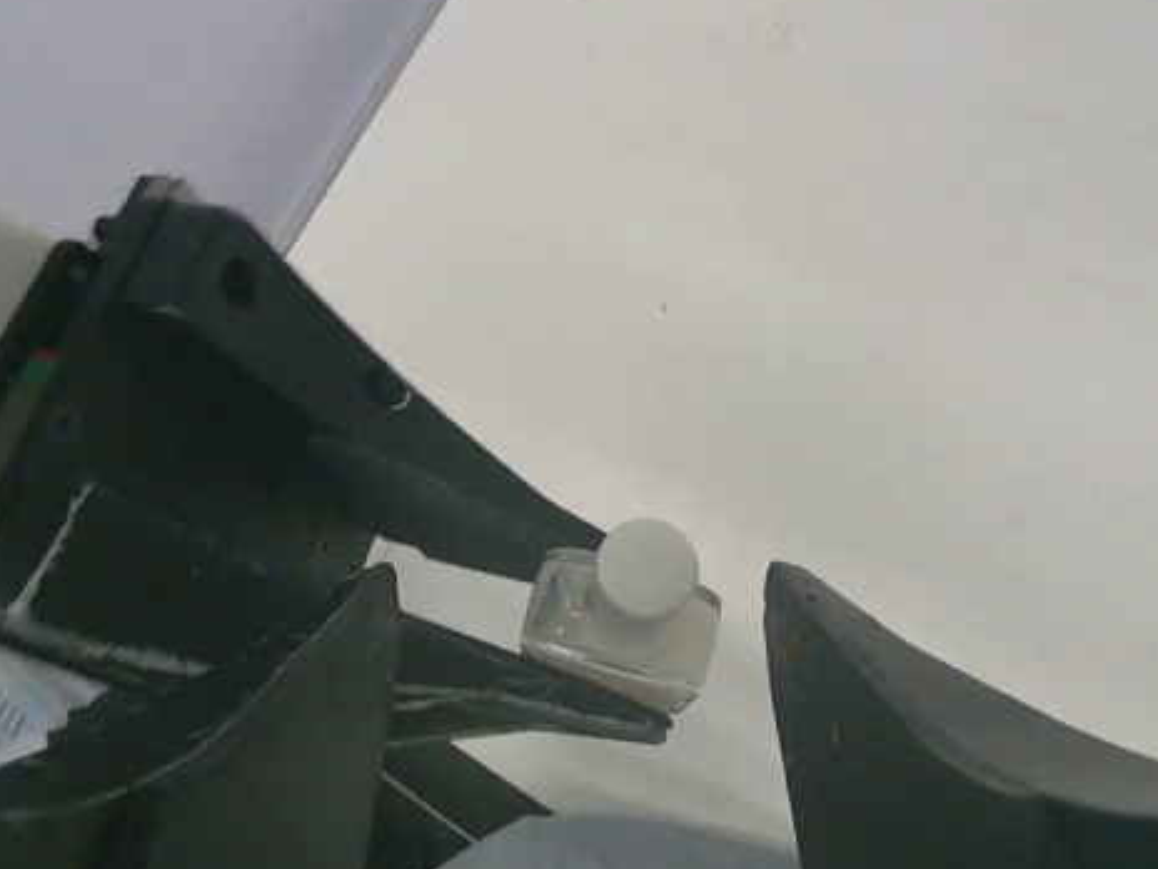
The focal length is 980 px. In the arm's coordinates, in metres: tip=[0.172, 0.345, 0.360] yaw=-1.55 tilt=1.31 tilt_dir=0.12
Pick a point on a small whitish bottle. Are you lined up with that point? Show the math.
Small whitish bottle: at (622, 618)
Spot straight below the gripper: (644, 634)
Offset right in the image ≈ -0.003 m
Offset up in the image ≈ 0.002 m
Image right, in the arm's axes = (cos(yaw), sin(yaw)) = (cos(-1.55), sin(-1.55)) = (0.021, -1.000)
Image up, in the arm's axes = (-sin(yaw), cos(yaw)) = (1.000, 0.021)
Move = offset right × image right + offset up × image up = -0.003 × (0.021, -1.000) + 0.002 × (1.000, 0.021) = (0.002, 0.003) m
Goal = tip + move = (0.172, 0.345) + (0.002, 0.003) = (0.174, 0.348) m
Length of the move = √(0.002² + 0.003²) = 0.004 m
Lined up (within 0.02 m)? 0.004 < 0.02, so yes
